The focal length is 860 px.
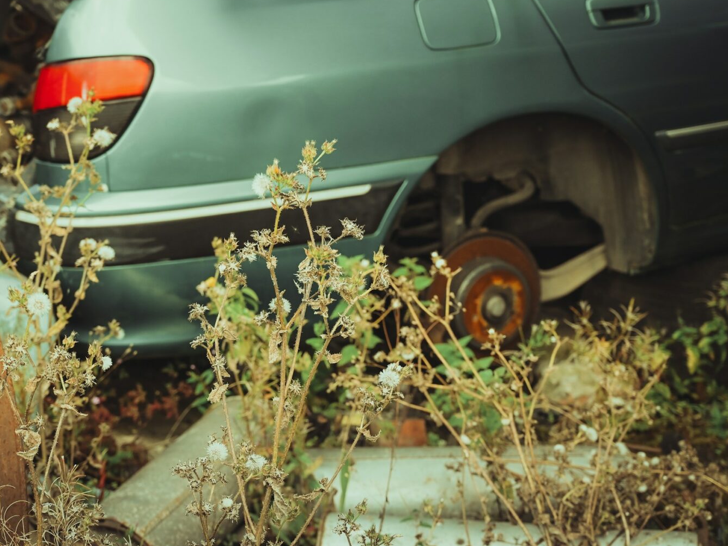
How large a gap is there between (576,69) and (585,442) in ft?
3.95

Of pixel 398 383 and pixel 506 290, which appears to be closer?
pixel 398 383

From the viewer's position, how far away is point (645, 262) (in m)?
3.26

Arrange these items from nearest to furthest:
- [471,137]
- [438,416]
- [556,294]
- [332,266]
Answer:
[332,266], [438,416], [471,137], [556,294]

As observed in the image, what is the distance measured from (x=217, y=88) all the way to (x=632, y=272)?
5.87 ft

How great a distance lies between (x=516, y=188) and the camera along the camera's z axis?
11.0 feet

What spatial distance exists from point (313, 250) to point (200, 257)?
1177 mm

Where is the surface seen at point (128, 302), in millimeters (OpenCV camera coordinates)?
(-682, 86, 2467)

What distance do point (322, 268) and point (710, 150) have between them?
86.0 inches

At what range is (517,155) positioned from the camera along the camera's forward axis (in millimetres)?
3124

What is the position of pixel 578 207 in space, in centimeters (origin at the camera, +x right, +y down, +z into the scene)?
(84, -26, 340)

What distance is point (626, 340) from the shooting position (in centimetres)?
262

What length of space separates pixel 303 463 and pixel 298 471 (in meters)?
0.06

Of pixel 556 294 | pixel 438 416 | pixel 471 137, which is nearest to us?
pixel 438 416

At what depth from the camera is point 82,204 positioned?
7.12 feet

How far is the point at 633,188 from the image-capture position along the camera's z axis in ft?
10.5

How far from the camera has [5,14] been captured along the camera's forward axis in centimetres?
474

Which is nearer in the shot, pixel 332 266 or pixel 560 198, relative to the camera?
pixel 332 266

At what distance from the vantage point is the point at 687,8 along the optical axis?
3022mm

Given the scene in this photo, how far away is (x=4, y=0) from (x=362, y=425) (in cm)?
422

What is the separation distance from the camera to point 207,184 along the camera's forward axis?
243 centimetres

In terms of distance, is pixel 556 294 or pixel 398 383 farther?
pixel 556 294

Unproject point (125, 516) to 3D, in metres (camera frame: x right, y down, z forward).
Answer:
(-0.54, 0.56, 1.94)
